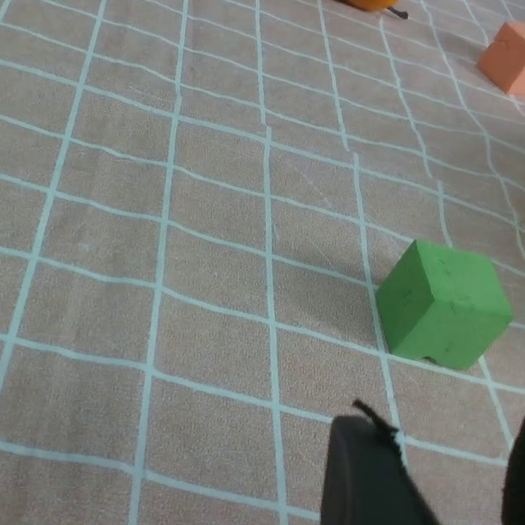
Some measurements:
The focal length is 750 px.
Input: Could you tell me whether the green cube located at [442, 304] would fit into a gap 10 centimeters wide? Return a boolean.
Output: true
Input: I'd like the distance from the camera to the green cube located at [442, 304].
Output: 0.275 meters
